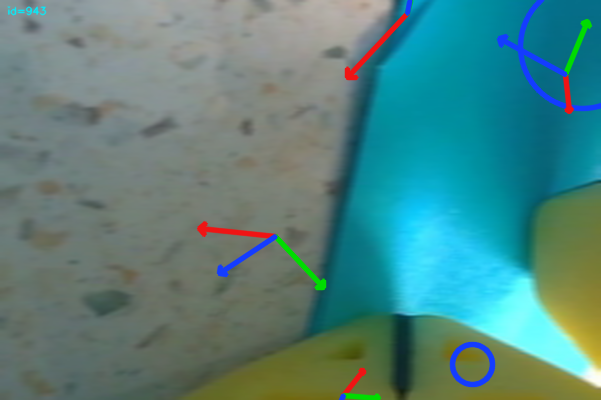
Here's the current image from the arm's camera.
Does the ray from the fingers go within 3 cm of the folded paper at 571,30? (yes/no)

no

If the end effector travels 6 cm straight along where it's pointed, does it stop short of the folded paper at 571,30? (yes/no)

no

